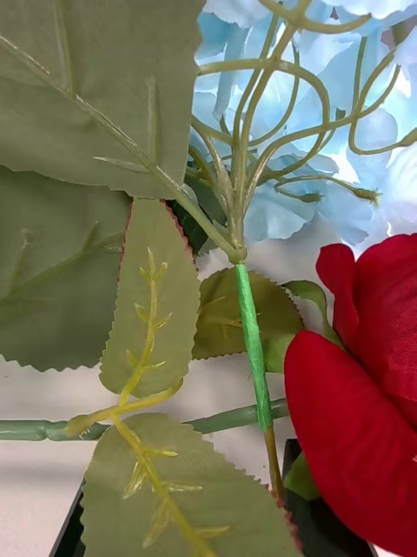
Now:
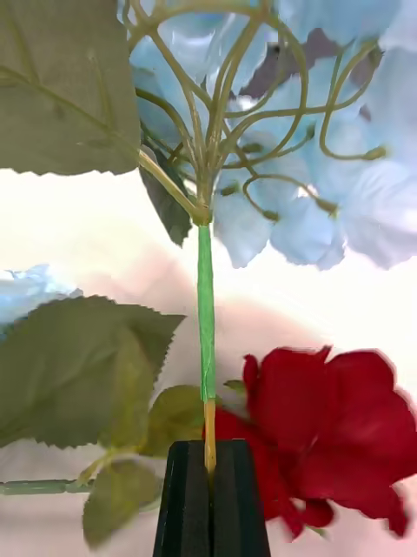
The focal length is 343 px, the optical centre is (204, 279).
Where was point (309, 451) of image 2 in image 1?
out of view
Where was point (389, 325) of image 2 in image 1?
out of view
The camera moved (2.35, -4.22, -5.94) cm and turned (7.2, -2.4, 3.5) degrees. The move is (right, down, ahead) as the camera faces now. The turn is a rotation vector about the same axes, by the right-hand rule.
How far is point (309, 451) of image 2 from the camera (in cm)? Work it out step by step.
Match in image 1: out of view, so can't triangulate
Depth by eye ≈ 13.1 cm
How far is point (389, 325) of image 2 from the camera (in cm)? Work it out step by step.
Match in image 1: out of view, so can't triangulate
Depth by eye ≈ 22.0 cm
